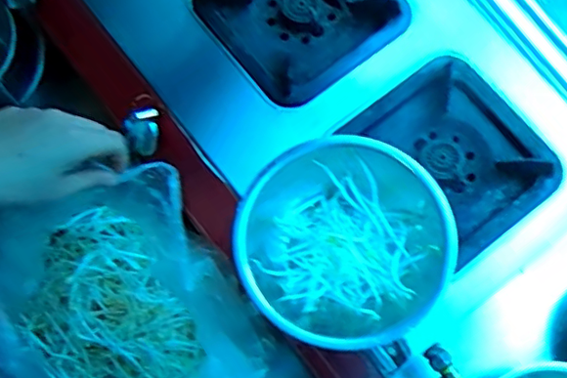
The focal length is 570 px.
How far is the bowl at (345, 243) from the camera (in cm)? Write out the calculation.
Endpoints: (232, 243), (457, 243)
True size ≈ 20.5 cm
Size in pixels = 457 − 232 = 225 px
Distance from the camera = focal length × true size ÷ size in pixels = 570 × 20.5 ÷ 225 = 51.9 cm
